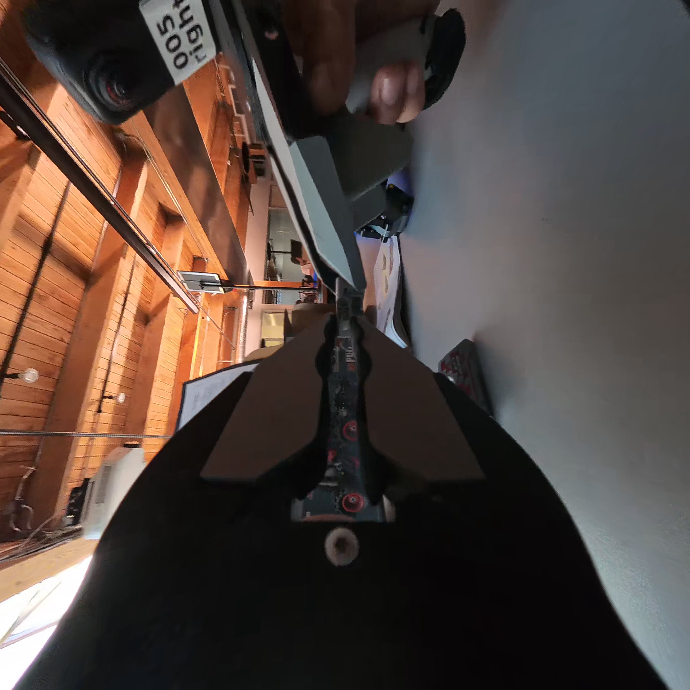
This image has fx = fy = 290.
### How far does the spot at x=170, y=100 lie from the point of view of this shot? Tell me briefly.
139.7 inches from the camera.

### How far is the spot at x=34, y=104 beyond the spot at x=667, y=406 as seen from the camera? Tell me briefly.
Estimated 85.9 inches.

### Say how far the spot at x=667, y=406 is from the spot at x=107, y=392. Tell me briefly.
Around 190.8 inches.

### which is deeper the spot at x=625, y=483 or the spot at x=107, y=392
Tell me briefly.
The spot at x=107, y=392 is deeper.

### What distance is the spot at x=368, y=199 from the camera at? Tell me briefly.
Looks like 7.1 inches.

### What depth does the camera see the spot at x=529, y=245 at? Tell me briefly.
Around 5.1 inches.

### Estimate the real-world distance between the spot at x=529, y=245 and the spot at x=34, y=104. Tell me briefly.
Approximately 148.2 inches.

